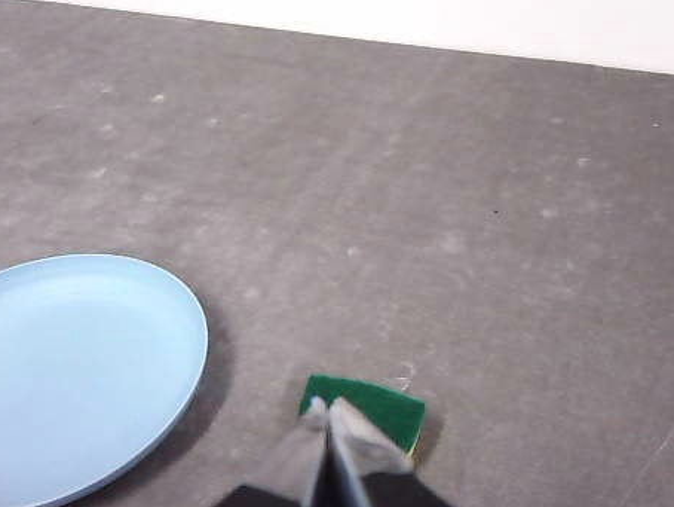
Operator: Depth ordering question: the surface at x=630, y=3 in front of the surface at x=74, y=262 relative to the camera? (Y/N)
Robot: N
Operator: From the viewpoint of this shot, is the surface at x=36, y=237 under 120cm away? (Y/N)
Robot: Y
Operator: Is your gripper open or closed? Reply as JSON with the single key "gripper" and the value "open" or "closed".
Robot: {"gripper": "closed"}
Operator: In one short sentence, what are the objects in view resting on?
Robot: They are resting on a flat grey surface.
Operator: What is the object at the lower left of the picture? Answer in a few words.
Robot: A light blue plate
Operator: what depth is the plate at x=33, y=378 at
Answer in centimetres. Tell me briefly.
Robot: Along the camera's viewing axis, the plate at x=33, y=378 is 41.1cm out.
